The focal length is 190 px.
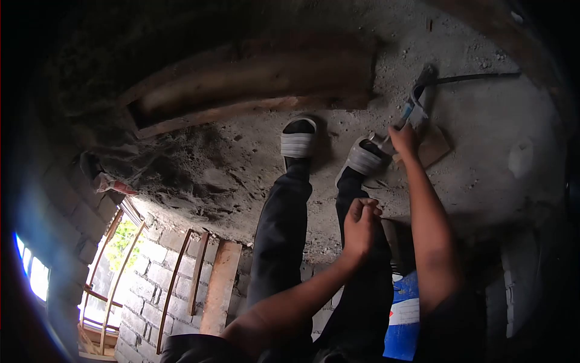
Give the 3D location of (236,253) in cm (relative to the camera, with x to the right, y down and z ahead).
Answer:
(-48.2, 57.9, 136.7)

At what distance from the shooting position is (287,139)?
62.3 cm

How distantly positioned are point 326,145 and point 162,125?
0.61 metres

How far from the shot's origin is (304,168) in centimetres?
61.4

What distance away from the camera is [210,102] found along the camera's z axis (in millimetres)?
508

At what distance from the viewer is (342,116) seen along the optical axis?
1.886 ft

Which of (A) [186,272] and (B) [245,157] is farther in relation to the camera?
(A) [186,272]

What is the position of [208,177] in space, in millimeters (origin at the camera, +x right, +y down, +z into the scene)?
(-426, -23, 836)

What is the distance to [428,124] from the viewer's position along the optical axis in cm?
49.7

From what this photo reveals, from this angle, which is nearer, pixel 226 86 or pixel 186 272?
pixel 226 86

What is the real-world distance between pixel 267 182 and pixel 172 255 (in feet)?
4.48

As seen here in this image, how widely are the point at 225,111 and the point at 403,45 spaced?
0.57m

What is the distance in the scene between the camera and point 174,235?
60.86 inches

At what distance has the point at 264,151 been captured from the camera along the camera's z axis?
0.72 meters

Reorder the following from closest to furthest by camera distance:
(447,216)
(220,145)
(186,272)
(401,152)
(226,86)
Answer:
(447,216)
(401,152)
(226,86)
(220,145)
(186,272)

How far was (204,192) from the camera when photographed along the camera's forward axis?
88.7 centimetres

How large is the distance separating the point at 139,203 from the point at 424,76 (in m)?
2.16

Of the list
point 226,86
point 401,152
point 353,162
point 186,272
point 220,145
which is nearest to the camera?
point 401,152

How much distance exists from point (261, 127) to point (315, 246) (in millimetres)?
950

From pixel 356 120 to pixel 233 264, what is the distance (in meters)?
1.32

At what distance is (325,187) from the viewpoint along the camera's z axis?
0.83 m

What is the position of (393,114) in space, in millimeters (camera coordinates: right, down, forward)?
(322, -222, 523)

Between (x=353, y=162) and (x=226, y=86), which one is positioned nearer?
(x=226, y=86)
